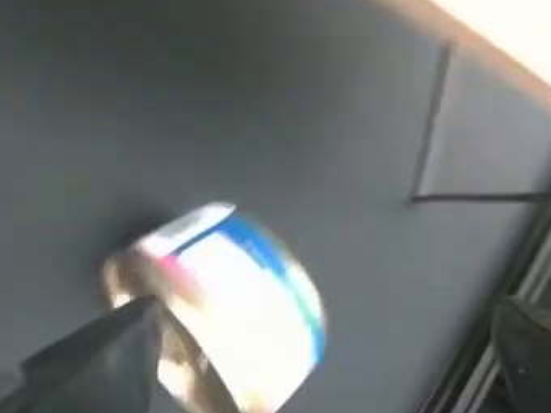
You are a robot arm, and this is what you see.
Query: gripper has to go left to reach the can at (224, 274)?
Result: Yes.
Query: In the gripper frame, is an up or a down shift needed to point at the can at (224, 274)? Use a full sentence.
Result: To aim directly at the can at (224, 274), the end effector must shift, in its own frame, down.
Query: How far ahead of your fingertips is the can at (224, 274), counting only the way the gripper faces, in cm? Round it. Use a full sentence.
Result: Along the gripper's pointing direction, the can at (224, 274) lies ahead of the fingertips by 6 cm.
